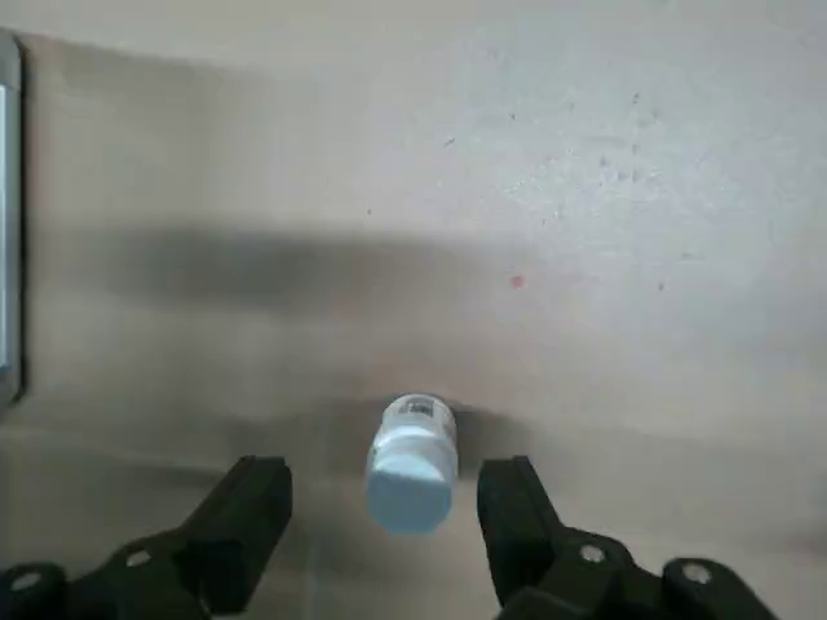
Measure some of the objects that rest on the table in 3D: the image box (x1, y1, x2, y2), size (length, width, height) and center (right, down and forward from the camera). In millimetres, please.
white pill bottle: [366, 394, 459, 535]; [30, 29, 57]; [1, 53, 187] mm

